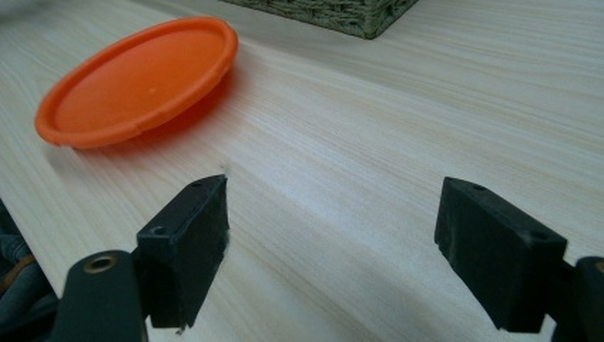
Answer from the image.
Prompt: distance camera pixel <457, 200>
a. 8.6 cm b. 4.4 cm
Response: a. 8.6 cm

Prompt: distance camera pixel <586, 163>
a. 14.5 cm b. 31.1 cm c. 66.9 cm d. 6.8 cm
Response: a. 14.5 cm

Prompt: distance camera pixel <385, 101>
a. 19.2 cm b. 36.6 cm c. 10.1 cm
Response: a. 19.2 cm

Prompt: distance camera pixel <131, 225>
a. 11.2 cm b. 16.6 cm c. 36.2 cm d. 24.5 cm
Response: b. 16.6 cm

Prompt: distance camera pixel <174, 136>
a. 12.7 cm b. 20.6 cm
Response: b. 20.6 cm

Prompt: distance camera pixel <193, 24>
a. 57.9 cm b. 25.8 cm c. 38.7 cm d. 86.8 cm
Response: b. 25.8 cm

